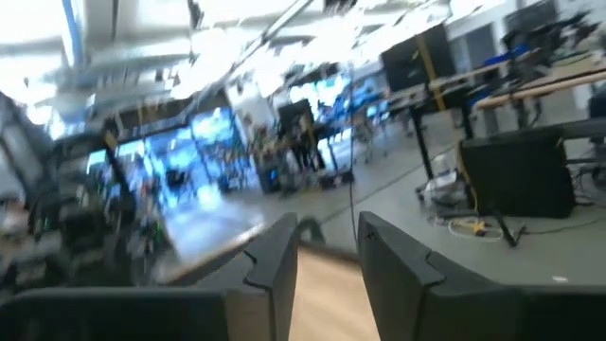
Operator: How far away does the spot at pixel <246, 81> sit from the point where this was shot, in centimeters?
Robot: It's roughly 515.3cm from the lens.
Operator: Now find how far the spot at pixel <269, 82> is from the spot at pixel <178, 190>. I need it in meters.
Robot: Just about 2.398m.
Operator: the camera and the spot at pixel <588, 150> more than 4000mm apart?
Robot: Nope.
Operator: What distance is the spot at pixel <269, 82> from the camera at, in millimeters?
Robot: Close to 5121mm.
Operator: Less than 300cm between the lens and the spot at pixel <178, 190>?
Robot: Nope.
